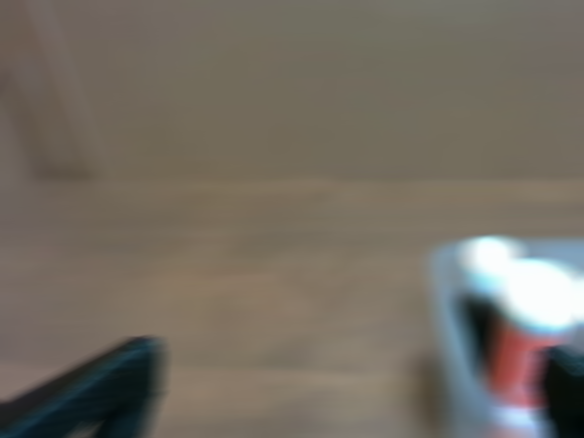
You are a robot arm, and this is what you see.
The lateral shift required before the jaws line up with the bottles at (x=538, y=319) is 75 mm right.
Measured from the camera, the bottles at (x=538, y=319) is 153 mm away.
